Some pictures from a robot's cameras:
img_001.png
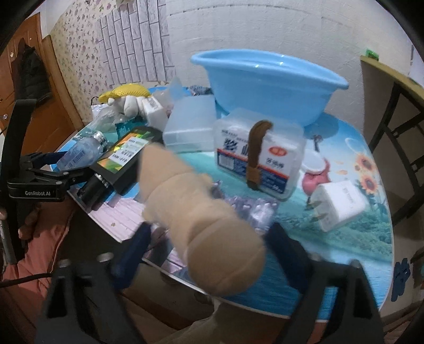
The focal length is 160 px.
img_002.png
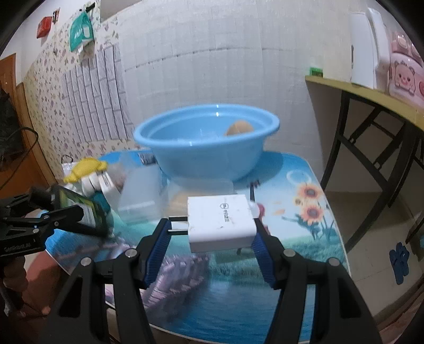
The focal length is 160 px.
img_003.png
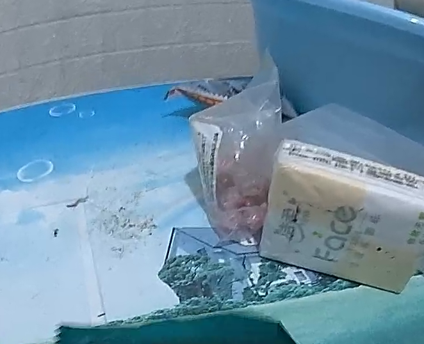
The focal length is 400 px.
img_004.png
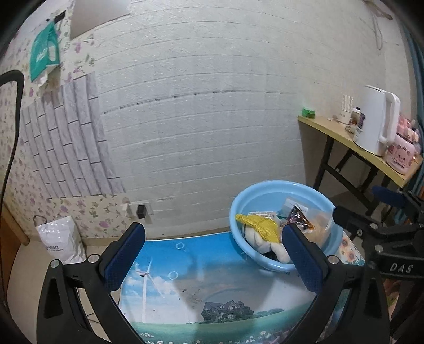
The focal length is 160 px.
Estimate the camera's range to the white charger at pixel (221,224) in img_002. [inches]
About 4.1 inches.
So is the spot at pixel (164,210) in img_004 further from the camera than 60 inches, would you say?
no
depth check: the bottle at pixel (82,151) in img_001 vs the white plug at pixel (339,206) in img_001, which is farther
The farther one is the bottle.
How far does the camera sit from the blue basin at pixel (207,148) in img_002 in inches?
6.9 inches or so.
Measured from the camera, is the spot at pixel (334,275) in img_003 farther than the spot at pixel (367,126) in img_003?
no
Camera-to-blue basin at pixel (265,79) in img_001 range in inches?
5.5 inches, roughly.
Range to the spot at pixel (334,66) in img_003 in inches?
The camera is 8.2 inches from the spot at pixel (334,66) in img_003.
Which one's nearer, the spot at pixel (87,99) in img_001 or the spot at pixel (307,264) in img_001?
The spot at pixel (307,264) in img_001 is closer to the camera.
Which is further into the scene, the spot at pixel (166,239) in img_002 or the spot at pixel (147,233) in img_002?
The spot at pixel (147,233) in img_002 is further.
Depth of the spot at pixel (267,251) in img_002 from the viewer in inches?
About 3.1 inches from the camera.
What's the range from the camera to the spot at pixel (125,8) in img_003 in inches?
Approximately 24.5 inches.
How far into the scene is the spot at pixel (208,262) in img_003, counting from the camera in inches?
Roughly 6.0 inches from the viewpoint.
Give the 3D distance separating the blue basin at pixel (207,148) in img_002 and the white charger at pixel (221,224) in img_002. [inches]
That's roughly 3.8 inches.
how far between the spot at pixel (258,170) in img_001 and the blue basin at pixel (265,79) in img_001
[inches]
About 3.9 inches apart.
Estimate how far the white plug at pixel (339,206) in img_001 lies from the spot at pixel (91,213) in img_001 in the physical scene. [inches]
About 9.0 inches.
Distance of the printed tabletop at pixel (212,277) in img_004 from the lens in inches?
Depth: 11.4 inches.
